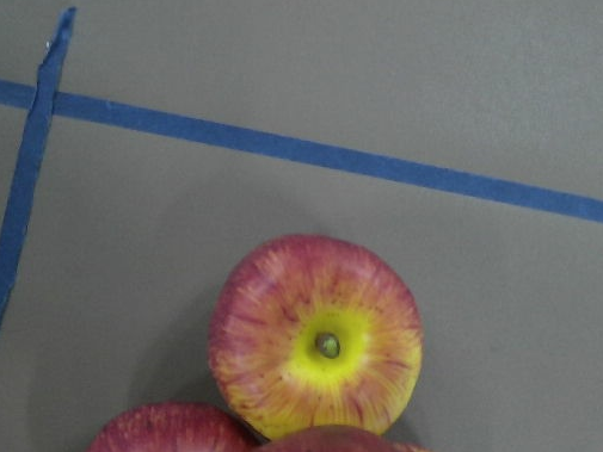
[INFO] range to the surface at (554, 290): 245 mm
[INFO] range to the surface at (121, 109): 225 mm
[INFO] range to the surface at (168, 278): 221 mm
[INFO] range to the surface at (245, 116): 232 mm
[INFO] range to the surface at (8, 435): 206 mm
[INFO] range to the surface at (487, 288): 240 mm
